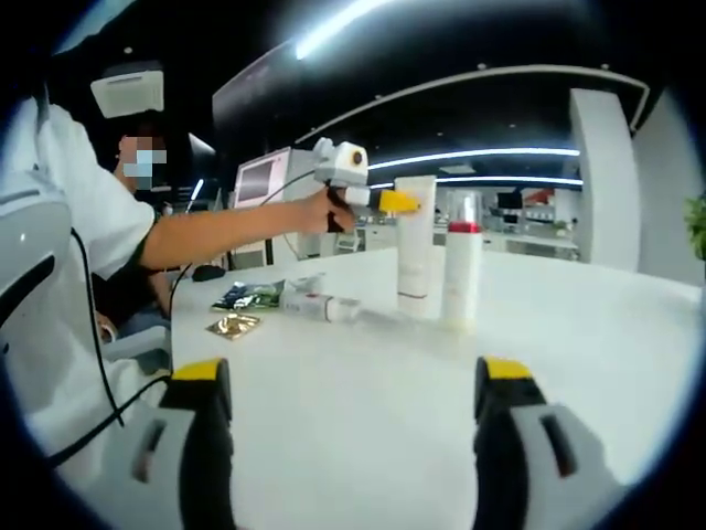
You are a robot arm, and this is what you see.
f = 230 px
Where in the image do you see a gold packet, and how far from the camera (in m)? (x=232, y=326), 0.27 metres
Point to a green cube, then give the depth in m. No green cube in view, so I can't say.
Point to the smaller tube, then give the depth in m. (x=313, y=305), 0.31 metres
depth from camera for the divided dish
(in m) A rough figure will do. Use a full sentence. The camera can't see the divided dish from here.
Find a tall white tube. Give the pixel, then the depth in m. (x=416, y=250), 0.28 metres
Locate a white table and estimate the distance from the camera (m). (x=365, y=409), 0.15 metres
